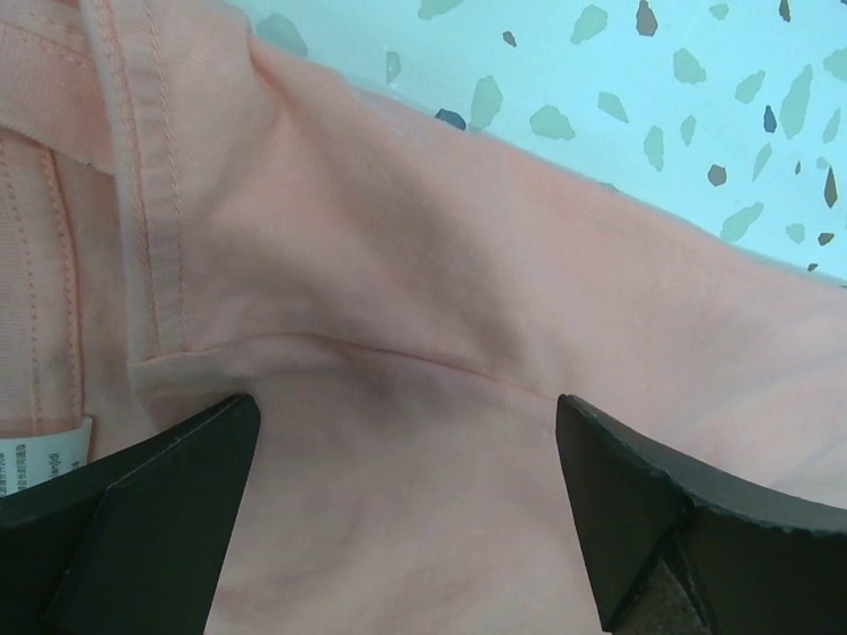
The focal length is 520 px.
- Please estimate the fingertips' distance from the cloth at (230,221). Give it in mm.
- 68 mm
- Are my finger tips less than 200 mm off from the label? (Y/N)
- Y
